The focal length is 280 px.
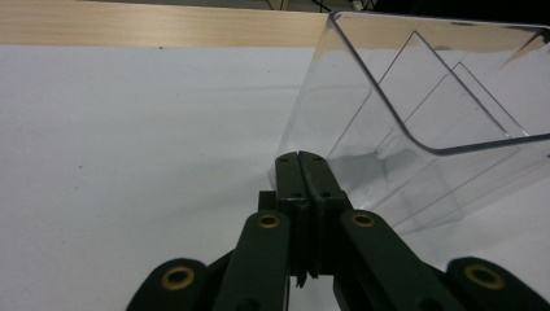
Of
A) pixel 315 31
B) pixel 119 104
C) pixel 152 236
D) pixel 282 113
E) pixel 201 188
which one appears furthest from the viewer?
pixel 315 31

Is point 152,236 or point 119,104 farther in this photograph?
point 119,104

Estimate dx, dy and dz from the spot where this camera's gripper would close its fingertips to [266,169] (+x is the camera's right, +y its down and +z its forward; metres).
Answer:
(-0.015, 0.001, 0.061)

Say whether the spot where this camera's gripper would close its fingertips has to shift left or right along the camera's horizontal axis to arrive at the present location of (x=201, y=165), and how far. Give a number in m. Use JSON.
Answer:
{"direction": "left", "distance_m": 0.053}

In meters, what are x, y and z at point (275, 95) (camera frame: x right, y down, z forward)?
(0.000, -0.046, 0.215)

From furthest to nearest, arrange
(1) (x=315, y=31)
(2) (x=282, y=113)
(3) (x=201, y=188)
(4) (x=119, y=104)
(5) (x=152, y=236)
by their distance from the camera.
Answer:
(1) (x=315, y=31), (2) (x=282, y=113), (4) (x=119, y=104), (3) (x=201, y=188), (5) (x=152, y=236)

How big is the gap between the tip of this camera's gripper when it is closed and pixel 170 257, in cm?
7.5

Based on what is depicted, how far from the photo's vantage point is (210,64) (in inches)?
8.63

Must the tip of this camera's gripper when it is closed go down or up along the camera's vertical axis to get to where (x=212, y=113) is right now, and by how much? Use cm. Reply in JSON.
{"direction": "up", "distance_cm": 3.6}

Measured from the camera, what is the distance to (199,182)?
159mm

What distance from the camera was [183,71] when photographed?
0.207 metres

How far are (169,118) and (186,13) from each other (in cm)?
16.4

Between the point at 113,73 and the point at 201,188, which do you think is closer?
the point at 201,188

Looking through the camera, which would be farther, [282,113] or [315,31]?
[315,31]

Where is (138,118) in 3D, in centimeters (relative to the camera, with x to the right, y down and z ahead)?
(-8.5, -2.3, 17.4)

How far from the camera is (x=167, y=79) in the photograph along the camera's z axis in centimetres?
19.9

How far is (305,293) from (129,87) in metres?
0.167

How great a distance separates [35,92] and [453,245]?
0.889 feet

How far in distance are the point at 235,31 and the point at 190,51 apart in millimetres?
82

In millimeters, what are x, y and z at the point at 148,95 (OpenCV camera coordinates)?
(-84, -40, 187)

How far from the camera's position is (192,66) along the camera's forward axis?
0.698ft

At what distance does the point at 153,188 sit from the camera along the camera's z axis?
15.1 centimetres

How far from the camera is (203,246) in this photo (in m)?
0.139

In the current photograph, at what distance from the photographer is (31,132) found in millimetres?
152

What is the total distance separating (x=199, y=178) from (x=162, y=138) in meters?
0.036

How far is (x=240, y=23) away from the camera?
0.975 feet
